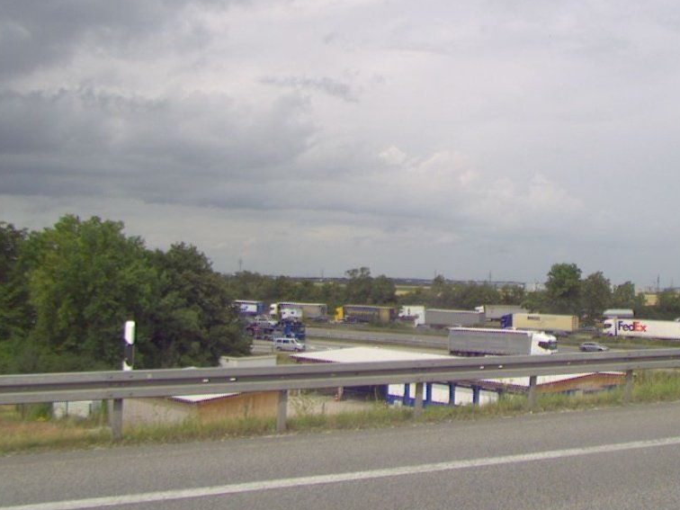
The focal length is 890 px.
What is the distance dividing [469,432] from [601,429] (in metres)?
1.55

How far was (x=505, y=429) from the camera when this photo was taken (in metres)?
10.2

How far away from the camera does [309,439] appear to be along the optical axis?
9.83 metres

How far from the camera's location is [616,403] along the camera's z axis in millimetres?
13377

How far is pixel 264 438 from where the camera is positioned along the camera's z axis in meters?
10.0

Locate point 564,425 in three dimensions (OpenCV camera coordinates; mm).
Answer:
(2710, 1975, 10398)

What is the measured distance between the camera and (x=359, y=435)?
10.0 meters

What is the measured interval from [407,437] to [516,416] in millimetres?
2268

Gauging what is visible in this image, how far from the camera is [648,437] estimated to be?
942 cm

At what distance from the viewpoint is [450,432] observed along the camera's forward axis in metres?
10.2

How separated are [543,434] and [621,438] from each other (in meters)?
0.87

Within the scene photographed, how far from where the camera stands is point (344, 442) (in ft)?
31.2

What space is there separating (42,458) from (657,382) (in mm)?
10706

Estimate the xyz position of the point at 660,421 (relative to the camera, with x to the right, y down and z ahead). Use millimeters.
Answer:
(4036, 2003, 10778)

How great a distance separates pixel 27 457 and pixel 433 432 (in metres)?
4.32

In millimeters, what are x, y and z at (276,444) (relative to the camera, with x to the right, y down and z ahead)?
(-633, 1936, 9467)

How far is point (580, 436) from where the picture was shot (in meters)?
9.56
